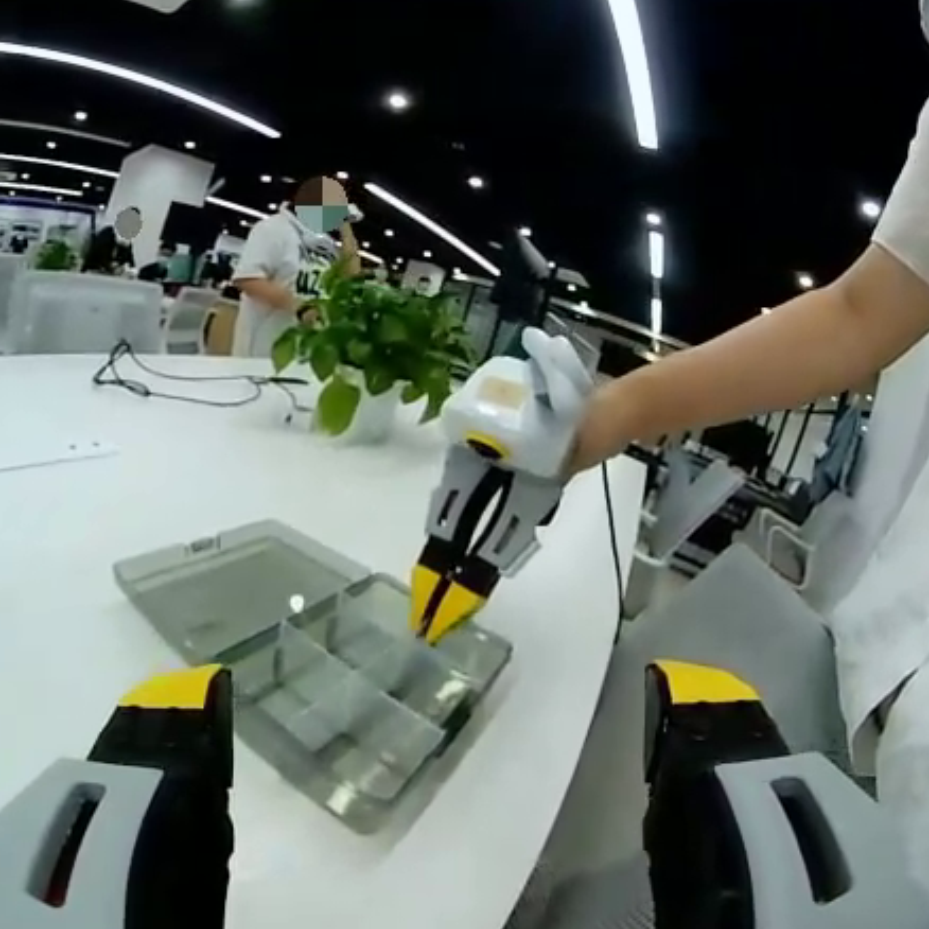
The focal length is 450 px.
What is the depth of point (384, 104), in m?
2.935
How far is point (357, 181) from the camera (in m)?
4.405
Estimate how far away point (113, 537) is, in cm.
30.6
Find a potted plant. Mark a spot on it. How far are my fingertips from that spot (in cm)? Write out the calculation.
Where the fingertips would meet: at (446, 684), depth ≈ 11.6 cm
Potted plant: at (384, 348), depth ≈ 69.0 cm
Forward = object depth - fingertip depth = 69.0 - 11.6 = 57.4 cm
Right of the fingertips ≈ -8.2 cm
Down from the fingertips ≈ -25.9 cm
Total distance = √(forward² + right² + down²) = √(57.4² + (-8.2)² + (-25.9)²) = 63.5 cm
